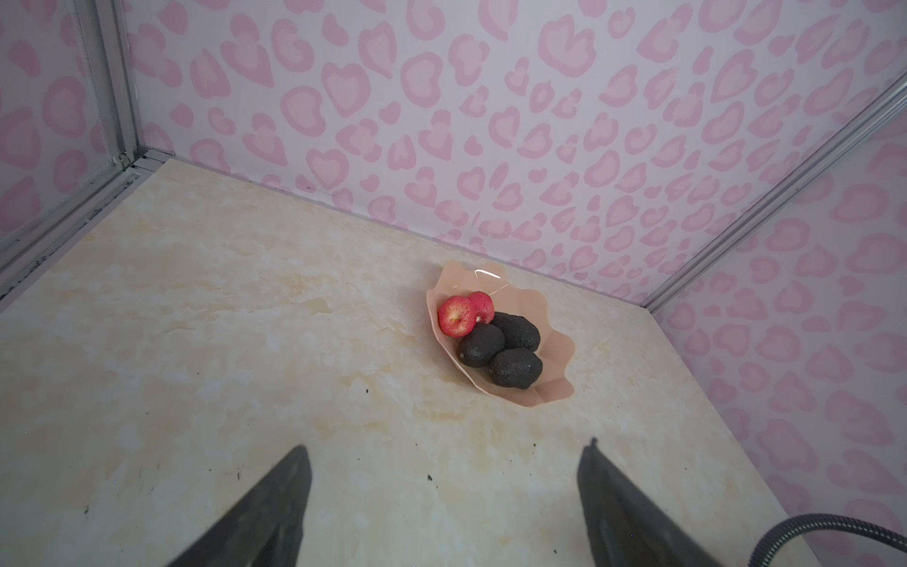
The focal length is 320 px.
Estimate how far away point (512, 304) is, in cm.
56.7
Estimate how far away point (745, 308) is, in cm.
72.9
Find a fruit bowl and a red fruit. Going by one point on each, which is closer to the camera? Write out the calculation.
Fruit bowl: at (458, 282), depth ≈ 53.0 cm
Red fruit: at (455, 312), depth ≈ 44.9 cm
Depths: 44.9 < 53.0
Closer: red fruit
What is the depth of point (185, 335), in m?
0.342
